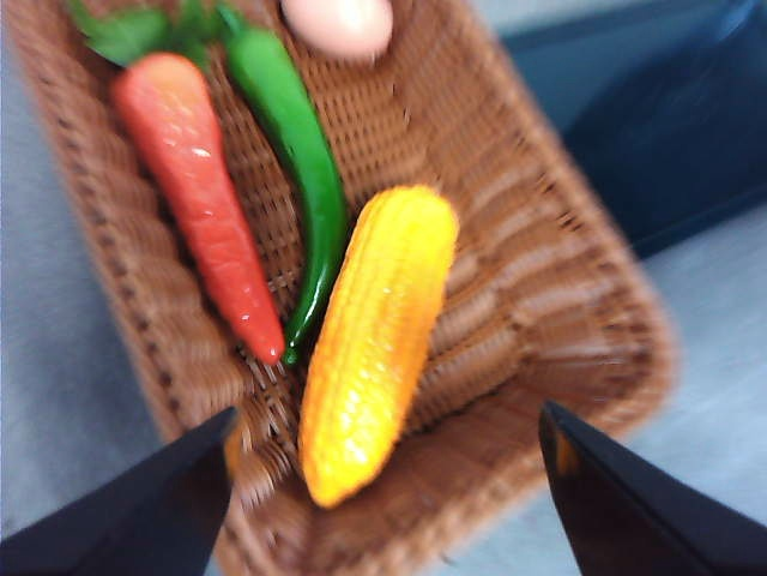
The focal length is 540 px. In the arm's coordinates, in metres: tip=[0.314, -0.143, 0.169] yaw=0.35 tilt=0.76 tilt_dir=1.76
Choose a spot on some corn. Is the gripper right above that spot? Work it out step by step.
Corn: at (374, 335)
Spot straight below the gripper: (358, 456)
Offset right in the picture ≈ 0.004 m
Offset up in the picture ≈ 0.046 m
Picture right, in the arm's axes = (cos(yaw), sin(yaw)) = (cos(0.35), sin(0.35)) = (0.939, 0.343)
Picture up, in the arm's axes = (-sin(yaw), cos(yaw)) = (-0.343, 0.939)
Move = offset right · picture right + offset up · picture up = 0.004 · (0.939, 0.343) + 0.046 · (-0.343, 0.939) = (-0.012, 0.045) m
New position = tip + move = (0.314, -0.143) + (-0.012, 0.045) = (0.302, -0.098) m
Length of the move = √((-0.012)² + 0.045²) = 0.047 m
Lined up (within 0.02 m)? 0.047 ≥ 0.02, so no
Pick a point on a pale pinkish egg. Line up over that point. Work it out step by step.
Pale pinkish egg: at (338, 23)
Spot straight below the gripper: (358, 456)
Offset right in the picture ≈ -0.015 m
Offset up in the picture ≈ 0.215 m
Picture right, in the arm's axes = (cos(yaw), sin(yaw)) = (cos(0.35), sin(0.35)) = (0.939, 0.343)
Picture up, in the arm's axes = (-sin(yaw), cos(yaw)) = (-0.343, 0.939)
Move = offset right · picture right + offset up · picture up = -0.015 · (0.939, 0.343) + 0.215 · (-0.343, 0.939) = (-0.088, 0.197) m
New position = tip + move = (0.314, -0.143) + (-0.088, 0.197) = (0.226, 0.054) m
Length of the move = √((-0.088)² + 0.197²) = 0.216 m
Lined up before the move (within 0.02 m)? 0.216 ≥ 0.02, so no
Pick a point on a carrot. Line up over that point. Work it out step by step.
Carrot: at (198, 205)
Spot straight below the gripper: (358, 456)
Offset right in the picture ≈ -0.071 m
Offset up in the picture ≈ 0.103 m
Picture right, in the arm's axes = (cos(yaw), sin(yaw)) = (cos(0.35), sin(0.35)) = (0.939, 0.343)
Picture up, in the arm's axes = (-sin(yaw), cos(yaw)) = (-0.343, 0.939)
Move = offset right · picture right + offset up · picture up = -0.071 · (0.939, 0.343) + 0.103 · (-0.343, 0.939) = (-0.102, 0.072) m
New position = tip + move = (0.314, -0.143) + (-0.102, 0.072) = (0.212, -0.071) m
Length of the move = √((-0.102)² + 0.072²) = 0.125 m
Lined up before the move (within 0.02 m)? 0.125 ≥ 0.02, so no
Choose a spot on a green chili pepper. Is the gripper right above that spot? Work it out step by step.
Green chili pepper: at (294, 156)
Spot straight below the gripper: (358, 456)
Offset right in the picture ≈ -0.033 m
Offset up in the picture ≈ 0.133 m
Picture right, in the arm's axes = (cos(yaw), sin(yaw)) = (cos(0.35), sin(0.35)) = (0.939, 0.343)
Picture up, in the arm's axes = (-sin(yaw), cos(yaw)) = (-0.343, 0.939)
Move = offset right · picture right + offset up · picture up = -0.033 · (0.939, 0.343) + 0.133 · (-0.343, 0.939) = (-0.077, 0.114) m
New position = tip + move = (0.314, -0.143) + (-0.077, 0.114) = (0.237, -0.029) m
Length of the move = √((-0.077)² + 0.114²) = 0.138 m
Lined up (within 0.02 m)? 0.138 ≥ 0.02, so no
